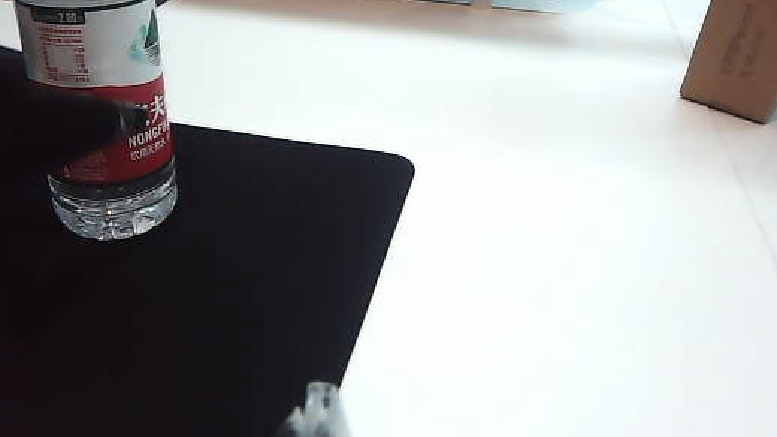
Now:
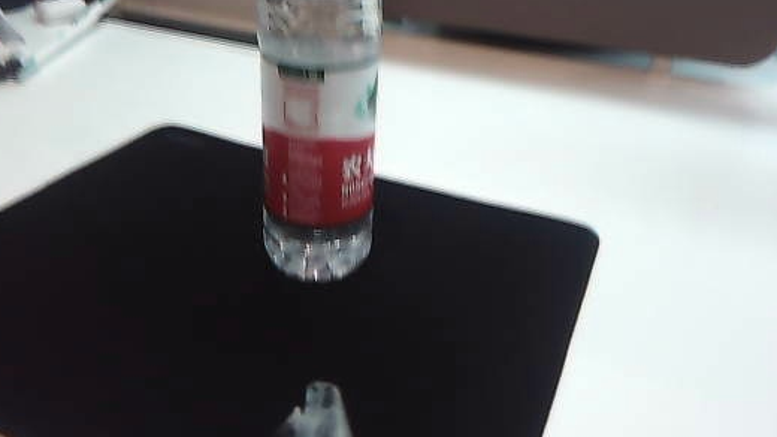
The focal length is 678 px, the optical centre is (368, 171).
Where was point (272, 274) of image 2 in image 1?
[65, 239]
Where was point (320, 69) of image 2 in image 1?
[81, 11]
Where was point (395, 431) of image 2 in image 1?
[195, 382]
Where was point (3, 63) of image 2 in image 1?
out of view
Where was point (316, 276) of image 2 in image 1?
[116, 235]
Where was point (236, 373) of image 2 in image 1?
[21, 348]
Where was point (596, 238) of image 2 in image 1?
[411, 167]
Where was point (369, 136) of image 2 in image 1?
[155, 81]
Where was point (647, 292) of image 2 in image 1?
[456, 214]
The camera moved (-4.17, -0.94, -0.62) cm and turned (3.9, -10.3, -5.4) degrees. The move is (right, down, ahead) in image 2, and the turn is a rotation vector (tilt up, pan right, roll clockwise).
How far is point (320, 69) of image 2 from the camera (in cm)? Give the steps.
Same point in image 1: (81, 11)
Lens distortion: small
Corrected for the turn = (81, 11) rotated by (-3.9, 10.3, 5.4) degrees = (232, 47)
Disparity in x = 232 - 320 = -88 px
Pixels from centre = 232 - 368 = -136 px
Depth = (focal length * move right - pixels from centre * move ahead) / disparity = (678 * (-4.17) - (-136) * (-0.62)) / (-88) = (-2827.26 - 84.32) / (-88) = -2911.58 / (-88) = 33.1 cm
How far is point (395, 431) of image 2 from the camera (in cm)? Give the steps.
Same point in image 1: (195, 382)
Lens distortion: small
Corrected for the turn = (195, 382) rotated by (-3.9, 10.3, 5.4) degrees = (297, 415)
Disparity in x = 297 - 395 = -98 px
Pixels from centre = 297 - 368 = -71 px
Depth = (focal length * move right - pixels from centre * move ahead) / disparity = (678 * (-4.17) - (-71) * (-0.62)) / (-98) = (-2827.26 - 44.02) / (-98) = -2871.28 / (-98) = 29.3 cm
